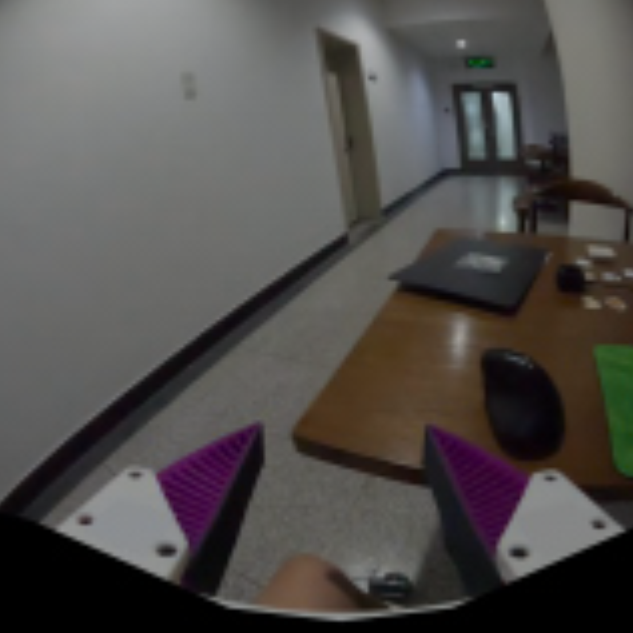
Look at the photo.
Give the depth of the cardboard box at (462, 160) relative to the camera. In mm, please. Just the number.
Can't see any cardboard box

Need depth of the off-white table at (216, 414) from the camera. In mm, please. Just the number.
No off-white table in this image

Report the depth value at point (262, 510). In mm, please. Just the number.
1028

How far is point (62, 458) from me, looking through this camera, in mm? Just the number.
1172

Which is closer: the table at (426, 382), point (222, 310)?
table at (426, 382)

